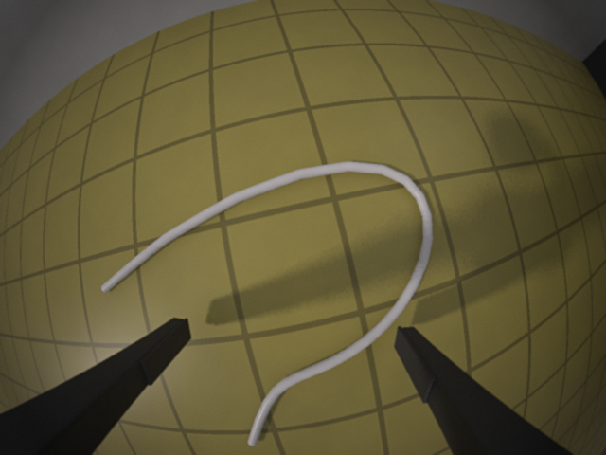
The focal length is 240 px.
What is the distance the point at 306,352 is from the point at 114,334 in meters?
0.122

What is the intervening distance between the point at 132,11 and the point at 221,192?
0.223 meters

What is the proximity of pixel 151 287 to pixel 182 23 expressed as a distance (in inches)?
9.69

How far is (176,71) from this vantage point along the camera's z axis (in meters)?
0.148

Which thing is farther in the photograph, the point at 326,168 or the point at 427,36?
the point at 427,36

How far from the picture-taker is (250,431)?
102 mm

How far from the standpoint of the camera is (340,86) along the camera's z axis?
5.51 inches

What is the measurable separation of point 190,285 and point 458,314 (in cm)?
14.9

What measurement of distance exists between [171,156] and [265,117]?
0.063m

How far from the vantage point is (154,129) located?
137 millimetres

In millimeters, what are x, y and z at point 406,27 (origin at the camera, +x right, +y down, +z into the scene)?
(94, -181, 155)

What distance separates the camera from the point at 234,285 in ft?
0.389

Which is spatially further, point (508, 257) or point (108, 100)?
point (108, 100)

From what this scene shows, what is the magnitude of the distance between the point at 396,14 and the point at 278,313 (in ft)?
0.890

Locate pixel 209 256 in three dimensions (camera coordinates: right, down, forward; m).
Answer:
(-0.049, 0.015, 0.121)

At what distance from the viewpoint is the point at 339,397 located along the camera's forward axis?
0.349 feet

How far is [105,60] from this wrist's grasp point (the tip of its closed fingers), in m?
0.322

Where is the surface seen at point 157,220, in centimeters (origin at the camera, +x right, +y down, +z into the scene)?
(-8.5, -0.4, 12.5)

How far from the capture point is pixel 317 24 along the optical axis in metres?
0.155

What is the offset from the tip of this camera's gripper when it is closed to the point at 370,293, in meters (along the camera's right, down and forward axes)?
(0.040, -0.017, 0.015)

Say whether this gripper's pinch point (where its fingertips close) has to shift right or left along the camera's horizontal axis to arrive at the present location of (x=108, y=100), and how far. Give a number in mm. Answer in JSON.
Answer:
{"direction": "left", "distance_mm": 166}

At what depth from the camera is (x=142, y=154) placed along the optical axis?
0.440 feet

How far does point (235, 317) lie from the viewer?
115 mm

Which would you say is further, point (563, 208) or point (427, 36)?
point (427, 36)
